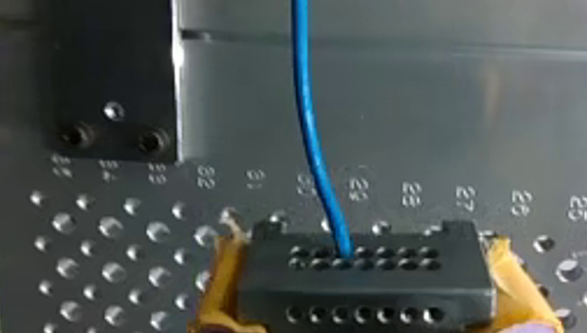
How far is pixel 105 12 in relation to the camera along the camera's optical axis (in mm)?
264

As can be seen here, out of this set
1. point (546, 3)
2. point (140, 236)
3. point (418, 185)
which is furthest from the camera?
point (140, 236)

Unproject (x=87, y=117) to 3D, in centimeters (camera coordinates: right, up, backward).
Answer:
(-7.8, 1.9, -27.6)

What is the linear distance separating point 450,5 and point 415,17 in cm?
1.3

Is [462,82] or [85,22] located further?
[85,22]

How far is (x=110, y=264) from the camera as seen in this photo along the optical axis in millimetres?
298

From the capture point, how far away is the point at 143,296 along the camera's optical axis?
11.84 inches

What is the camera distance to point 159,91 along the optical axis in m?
0.267

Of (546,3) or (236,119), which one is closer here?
(546,3)

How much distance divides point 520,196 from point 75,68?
173 millimetres

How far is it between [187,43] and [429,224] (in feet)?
0.370

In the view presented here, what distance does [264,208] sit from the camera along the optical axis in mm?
274

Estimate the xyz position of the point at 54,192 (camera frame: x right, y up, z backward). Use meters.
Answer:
(-0.096, -0.010, -0.294)

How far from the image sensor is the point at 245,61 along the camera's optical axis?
260 millimetres

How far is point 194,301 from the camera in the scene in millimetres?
293

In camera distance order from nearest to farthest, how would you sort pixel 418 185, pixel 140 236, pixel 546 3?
1. pixel 546 3
2. pixel 418 185
3. pixel 140 236

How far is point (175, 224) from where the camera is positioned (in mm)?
285

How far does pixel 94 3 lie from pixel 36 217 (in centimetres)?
9.4

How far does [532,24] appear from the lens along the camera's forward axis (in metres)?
0.232

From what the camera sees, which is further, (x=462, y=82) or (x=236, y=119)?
(x=236, y=119)

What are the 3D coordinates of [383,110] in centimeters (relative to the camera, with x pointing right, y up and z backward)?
(3.3, 2.0, -25.3)

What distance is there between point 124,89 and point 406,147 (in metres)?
0.108
